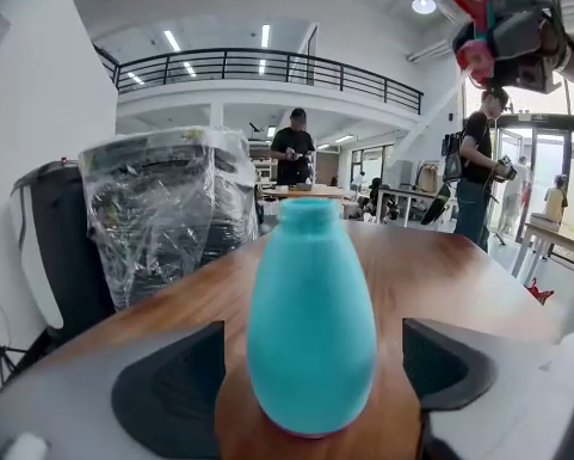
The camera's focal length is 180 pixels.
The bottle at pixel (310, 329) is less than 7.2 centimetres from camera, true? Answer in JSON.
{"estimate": true}
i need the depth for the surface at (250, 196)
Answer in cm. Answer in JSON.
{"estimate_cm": 63.5}
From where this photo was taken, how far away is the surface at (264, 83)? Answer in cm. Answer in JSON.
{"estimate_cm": 287.7}
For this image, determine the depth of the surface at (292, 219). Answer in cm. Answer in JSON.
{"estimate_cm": 6.3}
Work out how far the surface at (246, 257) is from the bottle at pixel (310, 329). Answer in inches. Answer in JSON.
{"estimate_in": 11.8}
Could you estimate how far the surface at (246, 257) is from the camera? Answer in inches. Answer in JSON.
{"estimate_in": 13.6}
